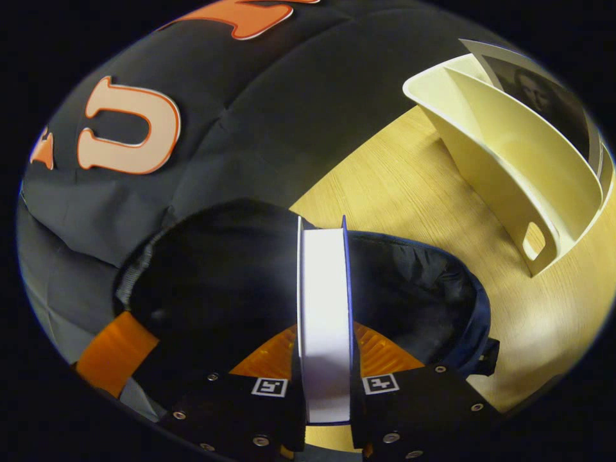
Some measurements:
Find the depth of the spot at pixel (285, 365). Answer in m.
About 0.085 meters
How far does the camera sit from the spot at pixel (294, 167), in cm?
About 50.9 centimeters
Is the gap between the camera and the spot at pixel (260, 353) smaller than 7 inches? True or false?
True
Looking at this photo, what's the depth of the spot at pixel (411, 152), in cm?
About 36.1 centimeters
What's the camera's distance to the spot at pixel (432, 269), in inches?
About 8.2 inches
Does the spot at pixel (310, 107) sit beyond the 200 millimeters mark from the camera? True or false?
True
